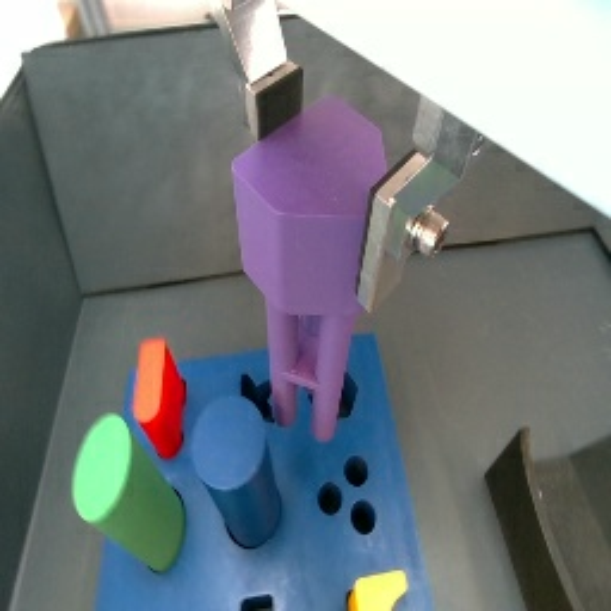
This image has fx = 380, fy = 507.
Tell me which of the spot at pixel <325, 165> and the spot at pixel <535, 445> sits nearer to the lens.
The spot at pixel <325, 165>.
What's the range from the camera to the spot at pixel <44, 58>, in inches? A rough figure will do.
16 inches.
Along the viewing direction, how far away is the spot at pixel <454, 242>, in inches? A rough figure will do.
18 inches.
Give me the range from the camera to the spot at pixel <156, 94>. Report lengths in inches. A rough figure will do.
16 inches.
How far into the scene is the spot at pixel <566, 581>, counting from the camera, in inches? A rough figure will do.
10 inches.
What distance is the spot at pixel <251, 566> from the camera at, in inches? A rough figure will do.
10 inches.
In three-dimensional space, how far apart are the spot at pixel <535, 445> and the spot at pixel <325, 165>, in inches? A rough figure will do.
13 inches.
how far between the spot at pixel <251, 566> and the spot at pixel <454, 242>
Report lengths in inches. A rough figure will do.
14 inches.
